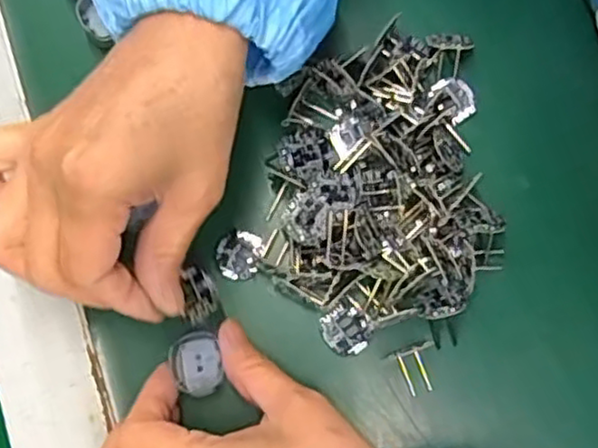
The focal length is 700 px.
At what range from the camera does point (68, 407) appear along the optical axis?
0.329m

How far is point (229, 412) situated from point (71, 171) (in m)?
0.145

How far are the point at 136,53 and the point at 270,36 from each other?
0.179 ft

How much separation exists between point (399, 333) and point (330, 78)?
0.129 metres

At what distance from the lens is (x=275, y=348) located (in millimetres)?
329

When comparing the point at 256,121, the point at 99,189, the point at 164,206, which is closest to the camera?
the point at 99,189

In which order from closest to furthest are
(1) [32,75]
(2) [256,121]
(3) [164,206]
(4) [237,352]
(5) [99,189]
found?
(5) [99,189]
(3) [164,206]
(4) [237,352]
(2) [256,121]
(1) [32,75]

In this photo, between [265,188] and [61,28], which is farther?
[61,28]

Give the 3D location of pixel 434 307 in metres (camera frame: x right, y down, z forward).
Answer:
(0.063, 0.039, 0.324)

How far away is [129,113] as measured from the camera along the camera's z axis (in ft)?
0.837

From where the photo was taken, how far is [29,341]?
1.099 feet

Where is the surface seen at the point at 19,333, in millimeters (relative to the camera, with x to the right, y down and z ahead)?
(-133, 52, 336)

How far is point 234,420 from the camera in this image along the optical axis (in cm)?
33.2

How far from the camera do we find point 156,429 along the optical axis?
0.279m

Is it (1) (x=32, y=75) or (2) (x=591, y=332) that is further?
(1) (x=32, y=75)

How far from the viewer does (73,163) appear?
0.248 metres

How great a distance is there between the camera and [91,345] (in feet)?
1.099

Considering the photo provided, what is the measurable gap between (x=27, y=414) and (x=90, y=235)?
123 mm

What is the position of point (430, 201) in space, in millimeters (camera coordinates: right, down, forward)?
(62, -11, 329)

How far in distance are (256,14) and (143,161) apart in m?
0.075

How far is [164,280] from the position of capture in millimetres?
292

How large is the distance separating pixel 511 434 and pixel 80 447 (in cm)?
20.0

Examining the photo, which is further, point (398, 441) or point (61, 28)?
point (61, 28)
